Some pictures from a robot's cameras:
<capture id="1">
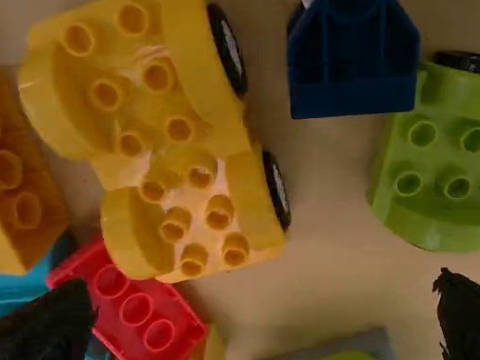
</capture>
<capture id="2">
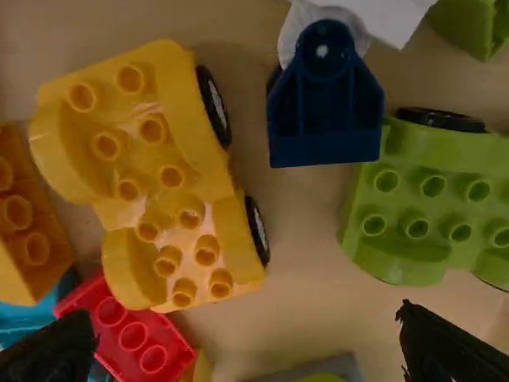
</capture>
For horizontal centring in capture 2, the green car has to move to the left.
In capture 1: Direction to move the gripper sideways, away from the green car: left.
